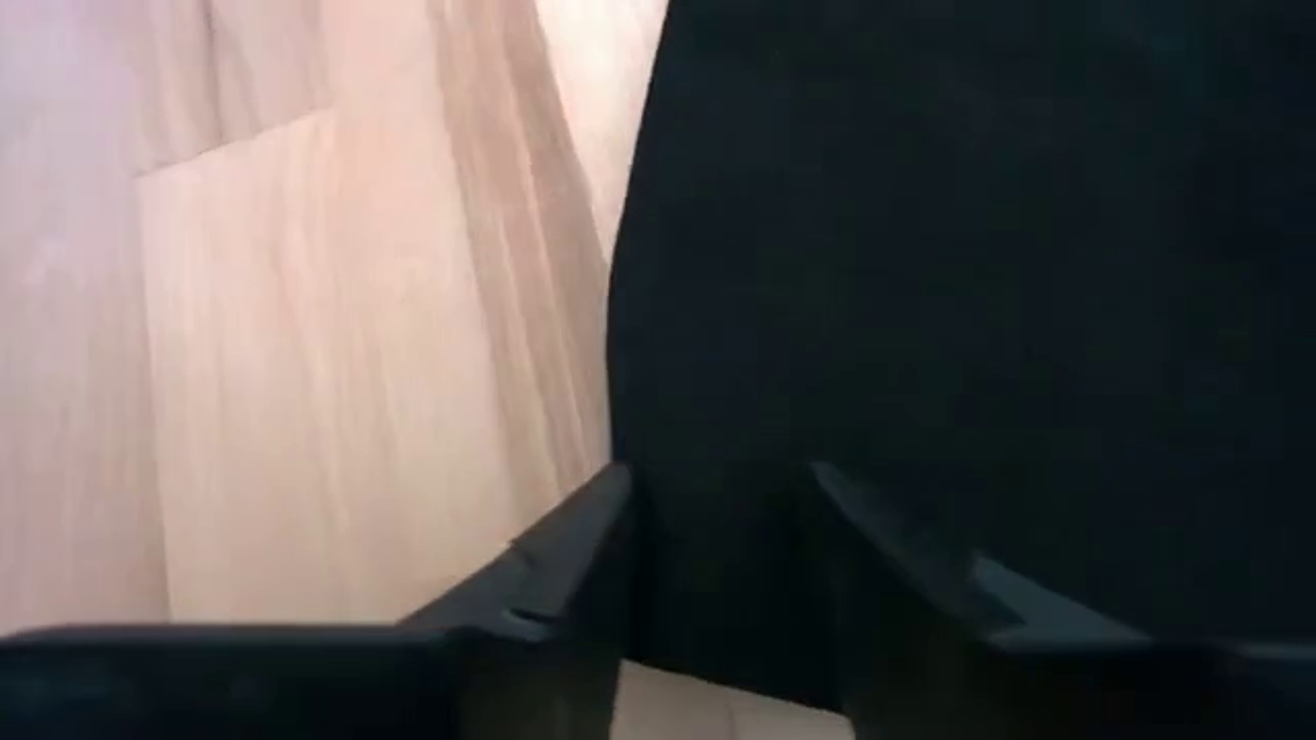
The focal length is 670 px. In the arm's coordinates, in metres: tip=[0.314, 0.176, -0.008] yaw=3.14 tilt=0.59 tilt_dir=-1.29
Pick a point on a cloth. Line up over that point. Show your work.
Cloth: at (718, 412)
Spot straight below the gripper: (722, 489)
Offset right in the picture ≈ -0.001 m
Offset up in the picture ≈ 0.012 m
Picture right, in the arm's axes = (cos(yaw), sin(yaw)) = (cos(3.14), sin(3.14)) = (-1.000, 0.002)
Picture up, in the arm's axes = (-sin(yaw), cos(yaw)) = (-0.002, -1.000)
Move = offset right · picture right + offset up · picture up = -0.001 · (-1.000, 0.002) + 0.012 · (-0.002, -1.000) = (0.001, -0.012) m
Goal = tip + move = (0.314, 0.176) + (0.001, -0.012) = (0.315, 0.164) m
Length of the move = √(0.001² + (-0.012)²) = 0.012 m
Lined up already (within 0.02 m)? 0.012 < 0.02, so yes
